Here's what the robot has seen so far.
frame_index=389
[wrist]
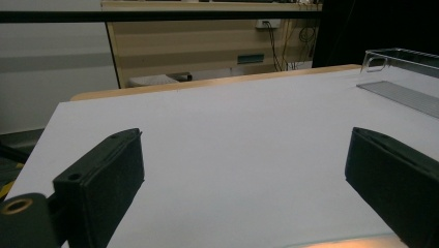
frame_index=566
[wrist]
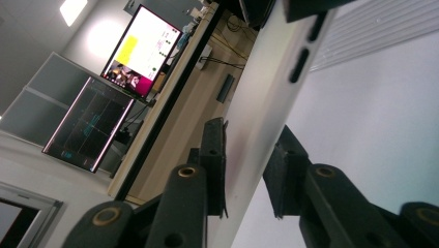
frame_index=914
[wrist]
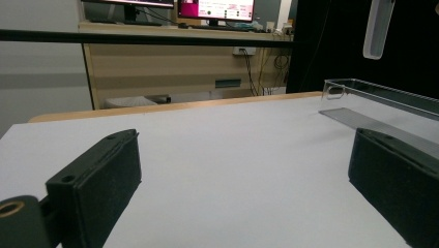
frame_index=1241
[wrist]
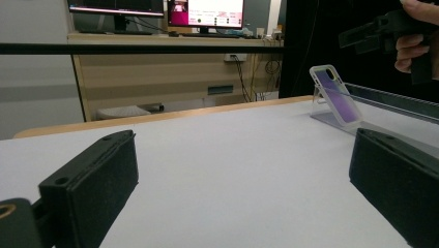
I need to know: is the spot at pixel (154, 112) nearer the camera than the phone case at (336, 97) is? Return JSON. {"value": false}
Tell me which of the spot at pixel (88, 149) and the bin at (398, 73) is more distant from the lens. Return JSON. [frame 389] {"value": "bin at (398, 73)"}
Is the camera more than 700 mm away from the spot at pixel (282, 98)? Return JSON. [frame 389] {"value": false}
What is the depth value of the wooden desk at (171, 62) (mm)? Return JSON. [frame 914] {"value_mm": 1450}
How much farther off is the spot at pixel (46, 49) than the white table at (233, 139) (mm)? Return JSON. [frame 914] {"value_mm": 769}
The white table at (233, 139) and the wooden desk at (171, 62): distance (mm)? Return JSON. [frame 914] {"value_mm": 1215}
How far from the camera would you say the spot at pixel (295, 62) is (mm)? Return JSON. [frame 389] {"value_mm": 1763}
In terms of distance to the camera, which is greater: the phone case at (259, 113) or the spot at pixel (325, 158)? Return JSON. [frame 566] {"value": "spot at pixel (325, 158)"}
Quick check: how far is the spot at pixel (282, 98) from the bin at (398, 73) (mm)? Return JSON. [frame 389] {"value_mm": 214}
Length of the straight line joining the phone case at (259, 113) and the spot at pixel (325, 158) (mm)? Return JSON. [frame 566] {"value_mm": 183}
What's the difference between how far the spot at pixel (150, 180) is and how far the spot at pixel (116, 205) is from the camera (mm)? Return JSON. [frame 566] {"value_mm": 1299}
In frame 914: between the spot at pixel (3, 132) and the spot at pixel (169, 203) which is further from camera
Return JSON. {"value": "spot at pixel (3, 132)"}
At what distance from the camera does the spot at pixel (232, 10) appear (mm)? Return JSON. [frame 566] {"value_mm": 1280}
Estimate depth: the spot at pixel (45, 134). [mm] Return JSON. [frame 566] {"value_mm": 1677}
